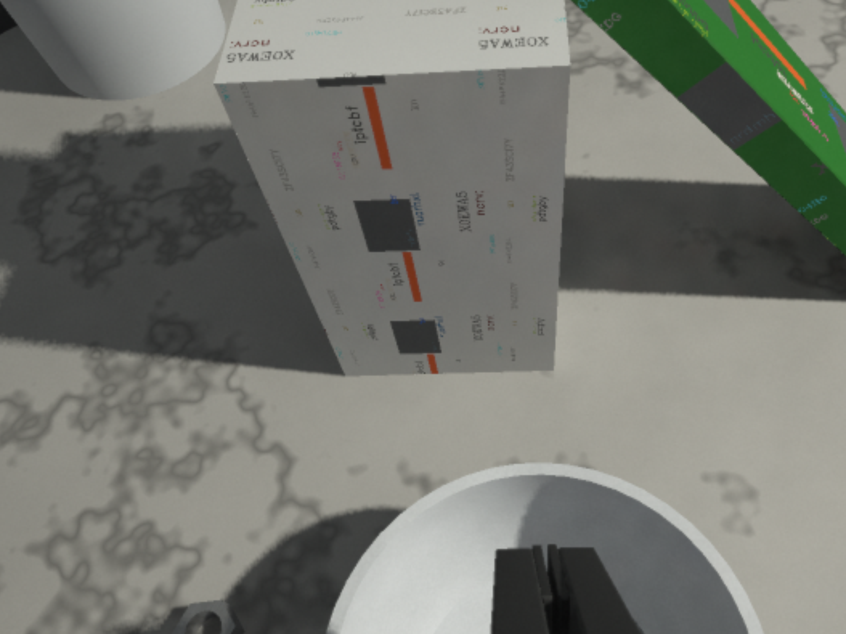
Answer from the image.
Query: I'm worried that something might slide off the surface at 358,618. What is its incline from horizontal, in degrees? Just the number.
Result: 86
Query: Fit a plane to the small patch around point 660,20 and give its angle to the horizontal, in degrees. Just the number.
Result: 90
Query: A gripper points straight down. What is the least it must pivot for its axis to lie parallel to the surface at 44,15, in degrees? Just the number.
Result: 3
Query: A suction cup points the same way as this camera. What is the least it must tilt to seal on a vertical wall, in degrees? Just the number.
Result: 55
